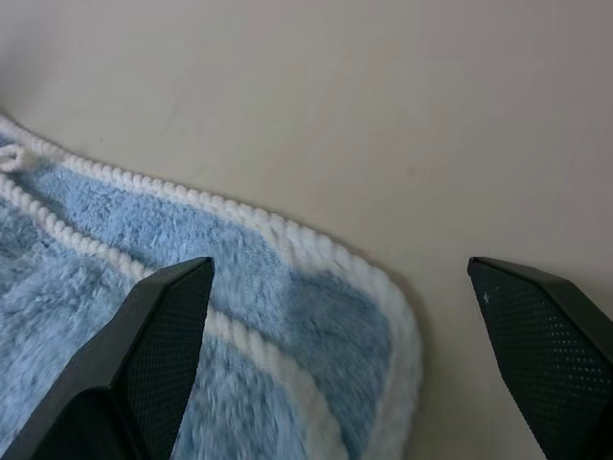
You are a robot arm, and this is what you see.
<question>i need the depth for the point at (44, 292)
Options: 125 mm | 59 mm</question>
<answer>125 mm</answer>
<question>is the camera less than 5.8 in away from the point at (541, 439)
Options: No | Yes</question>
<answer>Yes</answer>
